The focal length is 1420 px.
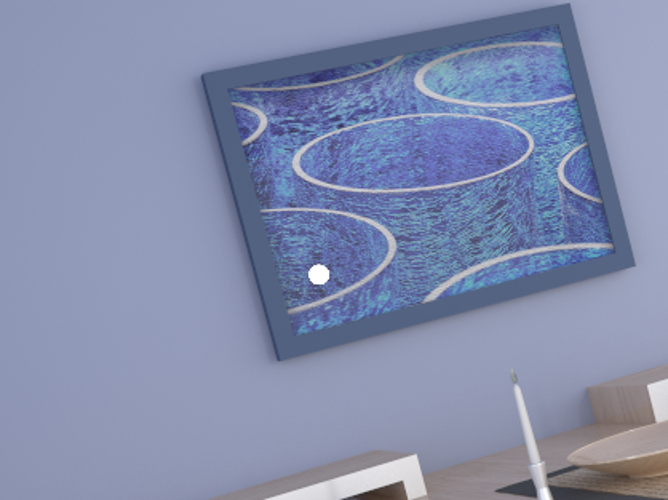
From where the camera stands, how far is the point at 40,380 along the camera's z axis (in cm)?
428

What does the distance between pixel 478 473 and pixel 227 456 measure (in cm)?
78

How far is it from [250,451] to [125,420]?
1.27 ft

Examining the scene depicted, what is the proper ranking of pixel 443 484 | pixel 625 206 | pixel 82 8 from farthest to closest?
pixel 625 206
pixel 82 8
pixel 443 484

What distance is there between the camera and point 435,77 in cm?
461

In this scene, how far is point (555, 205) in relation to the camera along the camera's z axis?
4660mm

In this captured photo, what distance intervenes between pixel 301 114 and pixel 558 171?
87 centimetres

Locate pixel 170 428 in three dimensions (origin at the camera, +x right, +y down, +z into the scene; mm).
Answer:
(-495, 546, 4356)

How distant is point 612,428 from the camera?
14.4 ft

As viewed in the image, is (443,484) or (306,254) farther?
(306,254)

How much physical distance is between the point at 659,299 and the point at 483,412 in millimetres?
751

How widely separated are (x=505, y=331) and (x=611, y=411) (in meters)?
0.44

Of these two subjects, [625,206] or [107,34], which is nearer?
[107,34]

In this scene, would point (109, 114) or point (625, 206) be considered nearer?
point (109, 114)

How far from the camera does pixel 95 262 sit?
4.36 meters

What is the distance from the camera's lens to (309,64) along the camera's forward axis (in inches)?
178

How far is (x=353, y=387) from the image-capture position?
4.51m

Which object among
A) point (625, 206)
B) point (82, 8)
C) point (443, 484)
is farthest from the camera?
point (625, 206)

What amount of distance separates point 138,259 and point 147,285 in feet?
0.27

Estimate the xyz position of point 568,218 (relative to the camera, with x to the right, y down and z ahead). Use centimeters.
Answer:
(77, -11, 467)

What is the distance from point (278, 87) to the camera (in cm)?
448

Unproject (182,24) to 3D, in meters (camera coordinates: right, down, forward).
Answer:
(-0.45, -0.68, 4.50)

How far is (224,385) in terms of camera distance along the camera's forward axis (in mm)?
4408
